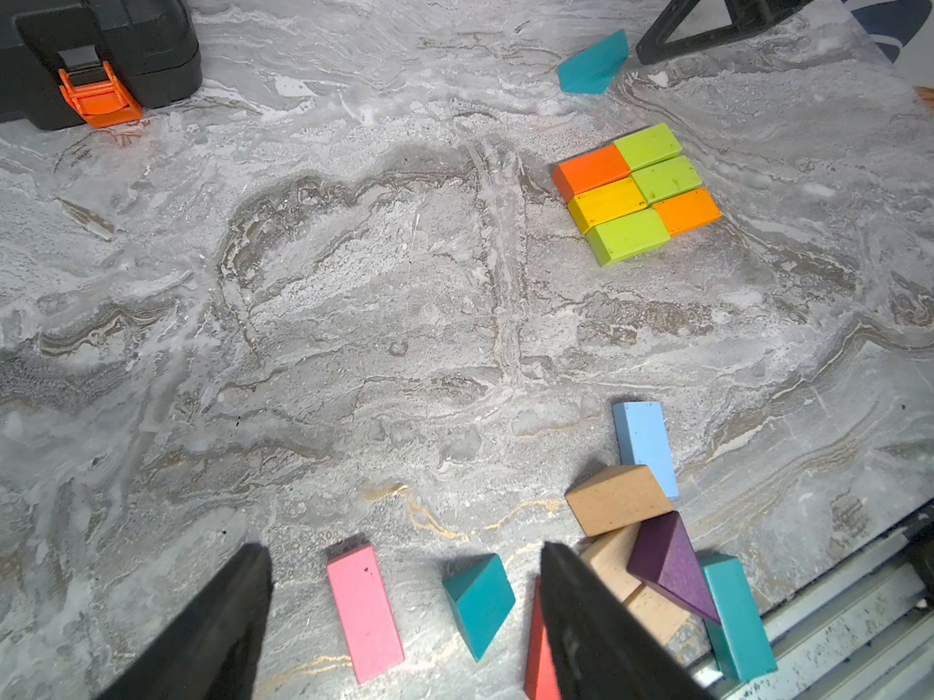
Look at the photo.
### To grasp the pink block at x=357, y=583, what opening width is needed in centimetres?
2.9 cm

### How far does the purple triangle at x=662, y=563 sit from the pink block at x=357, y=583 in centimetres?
17.7 cm

